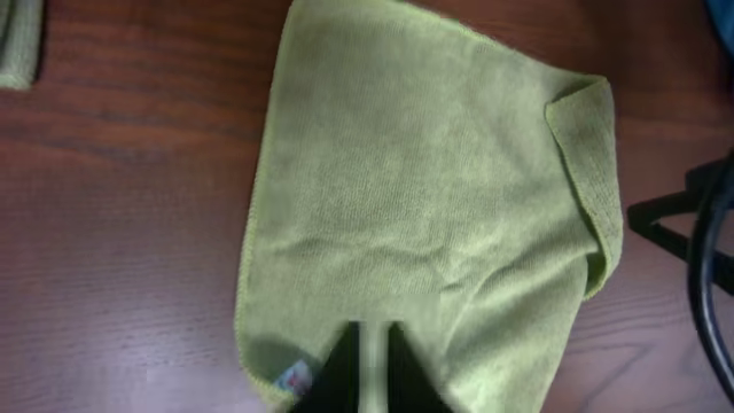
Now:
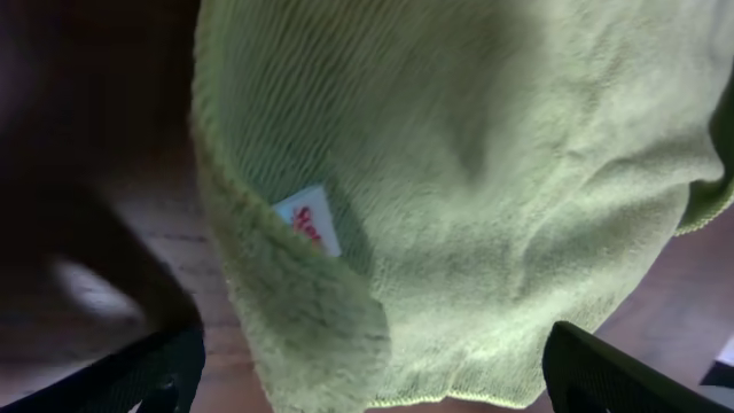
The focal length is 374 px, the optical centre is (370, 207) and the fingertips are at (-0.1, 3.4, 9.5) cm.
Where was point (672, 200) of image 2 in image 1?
[570, 275]
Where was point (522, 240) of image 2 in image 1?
[442, 344]
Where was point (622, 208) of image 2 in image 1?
[524, 296]
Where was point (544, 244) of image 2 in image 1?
[460, 342]
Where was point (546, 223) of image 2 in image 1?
[459, 327]
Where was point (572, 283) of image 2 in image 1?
[488, 360]
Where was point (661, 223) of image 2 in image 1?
[560, 296]
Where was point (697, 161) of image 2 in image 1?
[564, 248]
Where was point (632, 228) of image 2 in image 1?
[533, 308]
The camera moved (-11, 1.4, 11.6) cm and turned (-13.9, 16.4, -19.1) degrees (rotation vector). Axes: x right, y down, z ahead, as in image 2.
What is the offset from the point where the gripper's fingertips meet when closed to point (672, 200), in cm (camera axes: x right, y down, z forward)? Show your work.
Match in image 1: (570, 275)
Lens distortion: small
Corrected for the turn = (570, 275) rotated by (13.9, -16.4, 19.1) degrees = (431, 220)
Parallax in x = 431 - 672 = -241 px
Pixels from centre = 431 - 370 = 61 px
Depth = (focal length * move right - pixels from centre * move ahead) / parallax = (374 * (-11) - 61 * 11.6) / (-241) = (-4114 - 707.6) / (-241) = -4821.6 / (-241) = 20.0 cm
Right of the camera: about 16.4 cm
Down from the camera: about -0.4 cm
Offset = (right, down, depth) - fingertips = (16.4, -0.4, 20.0) - (-0.1, 3.4, 9.5) = (16.5, -3.8, 10.5) cm
Between the fingers? no
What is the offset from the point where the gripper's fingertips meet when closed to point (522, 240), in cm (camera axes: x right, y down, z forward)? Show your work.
Match in image 1: (442, 344)
Lens distortion: small
Corrected for the turn = (442, 344) rotated by (13.9, -16.4, 19.1) degrees = (303, 246)
Parallax in x = 303 - 522 = -219 px
Pixels from centre = 303 - 370 = -67 px
Depth = (focal length * move right - pixels from centre * move ahead) / parallax = (374 * (-11) - (-67) * 11.6) / (-219) = (-4114 - (-777.2)) / (-219) = -3336.8 / (-219) = 15.2 cm
Right of the camera = (x - centre x) * depth / focal length = (522 - 370) * 15.2 / 374 = 6.2 cm
Down from the camera = (y - centre y) * depth / focal length = (240 - 207) * 15.2 / 374 = 1.3 cm
Offset = (right, down, depth) - fingertips = (6.2, 1.3, 15.2) - (-0.1, 3.4, 9.5) = (6.3, -2.1, 5.7) cm
Between the fingers? no
